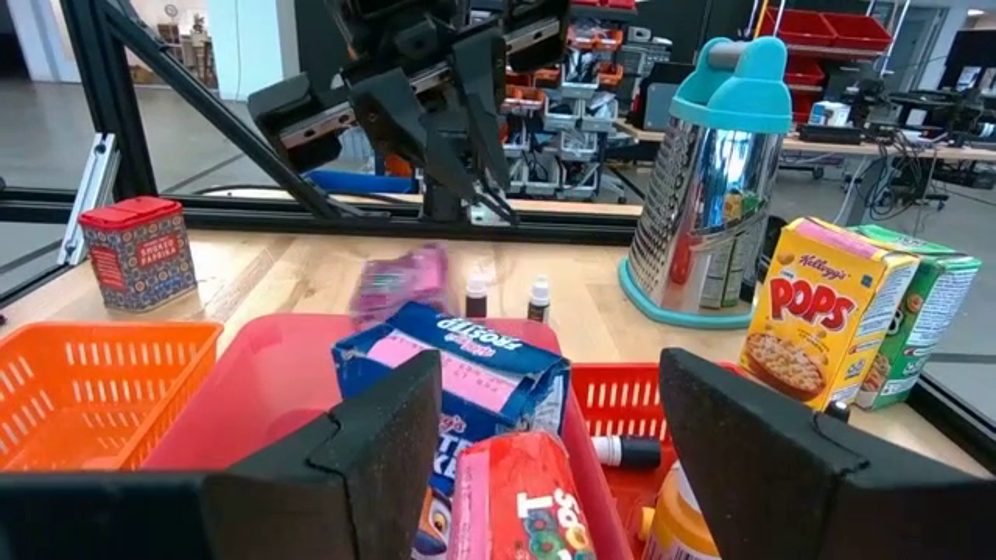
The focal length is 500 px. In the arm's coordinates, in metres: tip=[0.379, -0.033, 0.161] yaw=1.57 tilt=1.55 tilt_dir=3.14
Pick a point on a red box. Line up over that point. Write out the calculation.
Red box: at (522, 498)
Going straight down, the gripper lands at: (537, 481)
Error right in the picture ≈ -0.004 m
Error up in the picture ≈ -0.005 m
Picture right, in the arm's axes = (cos(yaw), sin(yaw)) = (cos(1.57), sin(1.57)) = (0.001, 1.000)
Picture up, in the arm's axes = (-sin(yaw), cos(yaw)) = (-1.000, 0.001)
Move = error right · picture right + error up · picture up = -0.004 · (0.001, 1.000) + (-0.005) · (-1.000, 0.001) = (0.005, -0.004) m
Target = tip + move = (0.379, -0.033) + (0.005, -0.004) = (0.384, -0.037) m
Distance to move = √(0.005² + (-0.004)²) = 0.006 m
Lined up already (within 0.02 m)? 0.006 < 0.02, so yes
